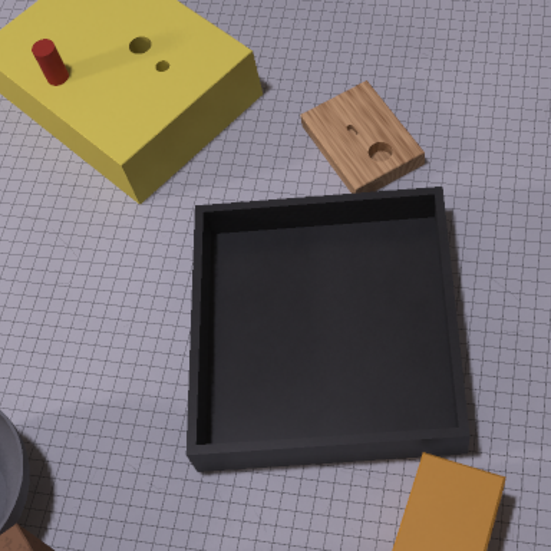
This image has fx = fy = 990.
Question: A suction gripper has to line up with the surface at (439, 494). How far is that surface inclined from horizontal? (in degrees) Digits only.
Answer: 0

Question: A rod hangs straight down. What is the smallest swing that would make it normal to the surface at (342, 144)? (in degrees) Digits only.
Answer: 0

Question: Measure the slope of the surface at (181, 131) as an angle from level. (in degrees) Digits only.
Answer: 90

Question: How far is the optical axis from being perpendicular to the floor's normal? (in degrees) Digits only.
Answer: 60

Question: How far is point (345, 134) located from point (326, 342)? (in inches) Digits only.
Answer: 5

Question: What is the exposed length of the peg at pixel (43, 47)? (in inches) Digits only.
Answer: 1

